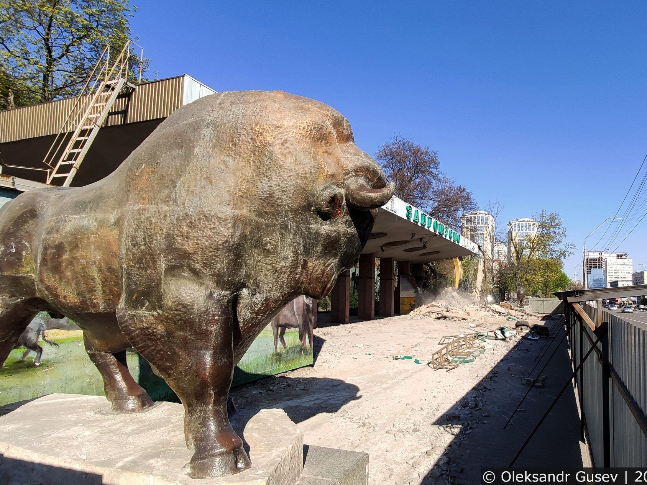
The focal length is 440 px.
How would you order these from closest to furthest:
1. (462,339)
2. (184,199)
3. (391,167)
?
(184,199)
(462,339)
(391,167)

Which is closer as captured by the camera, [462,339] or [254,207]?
[254,207]

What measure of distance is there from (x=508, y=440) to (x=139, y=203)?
6.37 m

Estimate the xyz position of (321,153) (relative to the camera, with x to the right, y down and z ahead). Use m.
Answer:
(-0.01, -0.54, 2.62)

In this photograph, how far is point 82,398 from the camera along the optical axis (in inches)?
160

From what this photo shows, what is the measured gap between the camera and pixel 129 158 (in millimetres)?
2868

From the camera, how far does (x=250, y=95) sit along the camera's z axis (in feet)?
8.94

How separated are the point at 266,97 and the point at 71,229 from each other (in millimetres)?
1577

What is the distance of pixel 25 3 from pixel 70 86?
3126 millimetres

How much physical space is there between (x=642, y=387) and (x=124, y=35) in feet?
70.6

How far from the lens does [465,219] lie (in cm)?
3409

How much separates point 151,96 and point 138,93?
1.69 feet

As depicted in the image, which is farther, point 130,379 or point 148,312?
point 130,379

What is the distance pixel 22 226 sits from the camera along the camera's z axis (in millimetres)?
3225

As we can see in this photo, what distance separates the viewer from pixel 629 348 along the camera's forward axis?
3263 millimetres

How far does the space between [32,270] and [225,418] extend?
1.85 metres

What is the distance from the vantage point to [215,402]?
8.39 feet

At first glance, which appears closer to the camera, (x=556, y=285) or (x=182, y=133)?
(x=182, y=133)

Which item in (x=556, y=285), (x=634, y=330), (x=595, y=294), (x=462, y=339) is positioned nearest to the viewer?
(x=634, y=330)

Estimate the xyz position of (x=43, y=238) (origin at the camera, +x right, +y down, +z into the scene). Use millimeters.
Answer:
(-1964, -29, 3034)

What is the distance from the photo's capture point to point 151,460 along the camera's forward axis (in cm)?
260

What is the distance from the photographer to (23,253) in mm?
3192

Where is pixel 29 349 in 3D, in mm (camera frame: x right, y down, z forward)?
(-3738, 1359, 5486)
